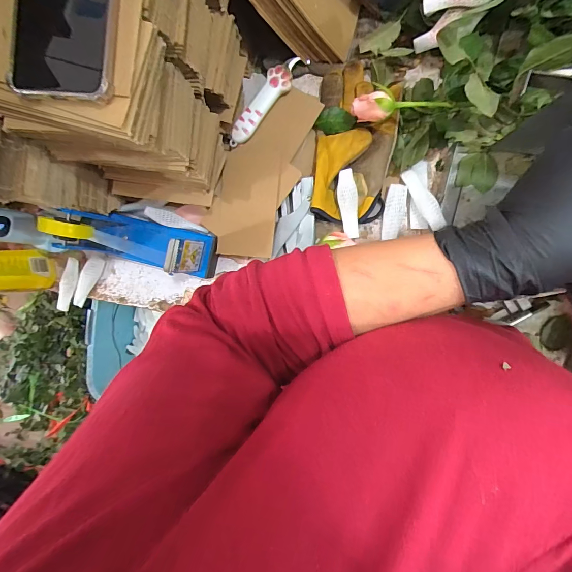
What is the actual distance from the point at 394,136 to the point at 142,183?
1.097 ft

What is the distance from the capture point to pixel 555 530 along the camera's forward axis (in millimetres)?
123

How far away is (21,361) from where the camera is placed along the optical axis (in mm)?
1905

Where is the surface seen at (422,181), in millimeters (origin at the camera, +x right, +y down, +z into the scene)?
(180, -138, 443)

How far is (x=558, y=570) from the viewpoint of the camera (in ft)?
0.383

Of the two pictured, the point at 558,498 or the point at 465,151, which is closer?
the point at 558,498

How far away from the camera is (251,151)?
0.466m

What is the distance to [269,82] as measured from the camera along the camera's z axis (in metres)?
0.444

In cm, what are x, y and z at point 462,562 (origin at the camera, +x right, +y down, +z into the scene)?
(5.9, 9.2, 11.3)

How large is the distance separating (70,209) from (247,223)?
22.0 centimetres

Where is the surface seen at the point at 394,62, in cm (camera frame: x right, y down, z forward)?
(14.1, -28.8, 43.6)

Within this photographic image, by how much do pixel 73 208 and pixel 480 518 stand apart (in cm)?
48.8

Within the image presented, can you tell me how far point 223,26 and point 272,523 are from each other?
1.460ft

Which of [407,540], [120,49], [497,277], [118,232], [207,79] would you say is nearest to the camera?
[407,540]

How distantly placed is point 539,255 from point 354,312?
0.096 metres

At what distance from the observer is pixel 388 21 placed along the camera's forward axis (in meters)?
0.444

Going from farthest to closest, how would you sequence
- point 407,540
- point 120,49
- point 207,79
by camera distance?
point 207,79
point 120,49
point 407,540

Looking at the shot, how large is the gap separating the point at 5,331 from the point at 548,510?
0.905m

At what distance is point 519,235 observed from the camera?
16.7cm

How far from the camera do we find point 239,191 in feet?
1.551

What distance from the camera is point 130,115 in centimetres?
25.7

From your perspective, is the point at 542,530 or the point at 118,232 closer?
the point at 542,530
